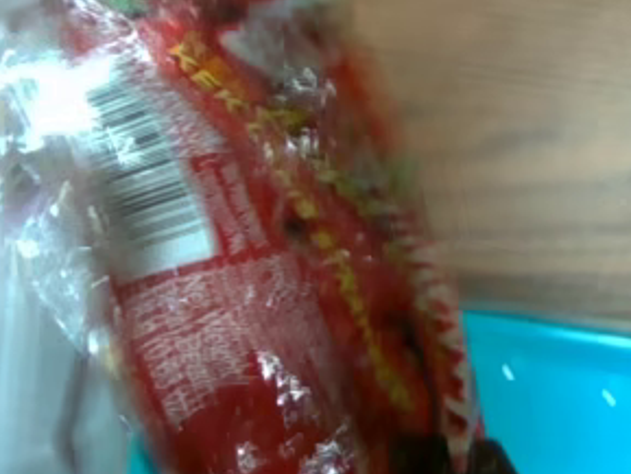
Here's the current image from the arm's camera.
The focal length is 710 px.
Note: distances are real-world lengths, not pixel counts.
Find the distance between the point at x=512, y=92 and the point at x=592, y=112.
about 3.0cm

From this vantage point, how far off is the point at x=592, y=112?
about 23.9cm

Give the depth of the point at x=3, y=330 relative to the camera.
about 29.2cm

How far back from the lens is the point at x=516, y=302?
about 24.9cm

